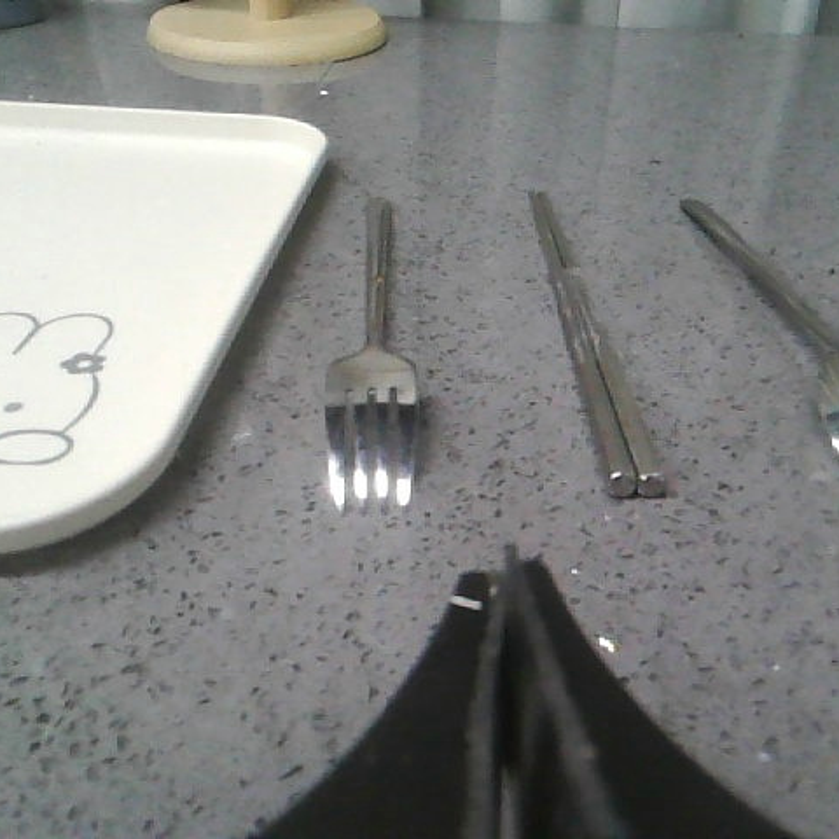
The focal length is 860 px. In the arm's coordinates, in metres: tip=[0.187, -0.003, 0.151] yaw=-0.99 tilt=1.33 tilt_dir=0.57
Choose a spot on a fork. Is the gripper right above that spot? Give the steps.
Fork: at (374, 376)
Where the gripper would land: (512, 827)
Gap right in the image ≈ -0.034 m
Gap up in the image ≈ 0.113 m
Image right, in the arm's axes = (cos(yaw), sin(yaw)) = (cos(-0.99), sin(-0.99)) = (0.549, -0.836)
Image up, in the arm's axes = (-sin(yaw), cos(yaw)) = (0.836, 0.549)
Move = gap right × image right + gap up × image up = -0.034 × (0.549, -0.836) + 0.113 × (0.836, 0.549) = (0.076, 0.090) m
New position = tip + move = (0.187, -0.003) + (0.076, 0.090) = (0.263, 0.087) m
Distance to move = √(0.076² + 0.090²) = 0.118 m
Lined up (within 0.02 m)? 0.118 ≥ 0.02, so no
